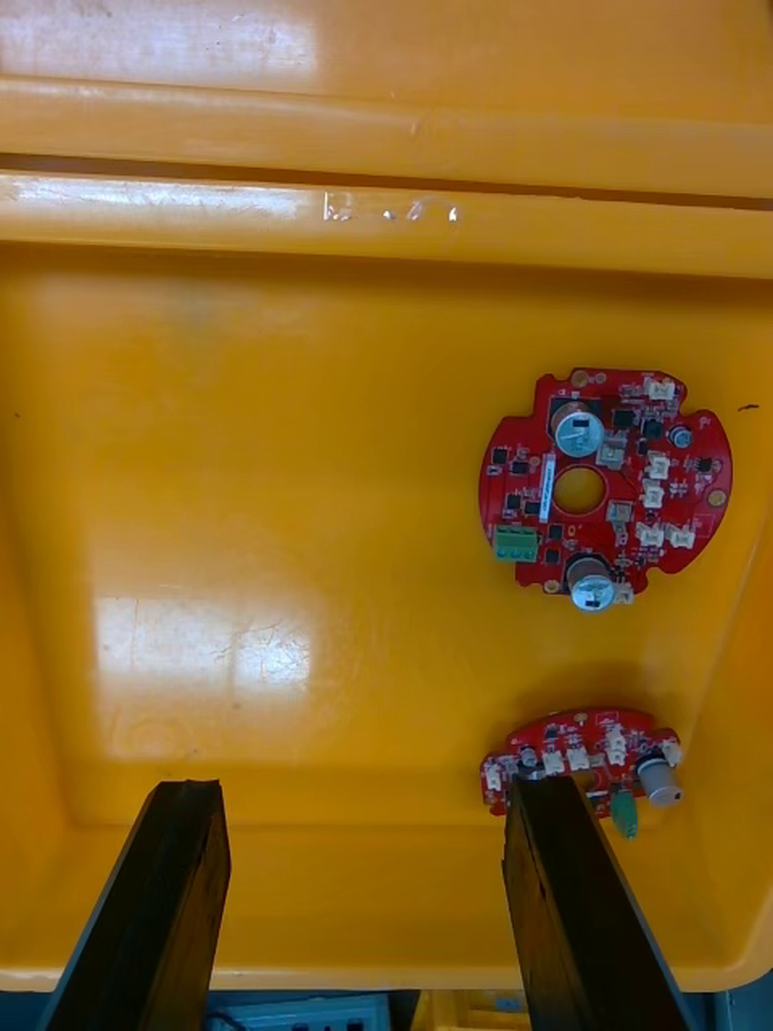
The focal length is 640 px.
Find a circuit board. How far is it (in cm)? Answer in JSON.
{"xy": [664, 485], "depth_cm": 23.1}
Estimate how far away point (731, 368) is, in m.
0.23
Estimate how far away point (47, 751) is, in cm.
28.7
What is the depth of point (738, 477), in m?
0.24
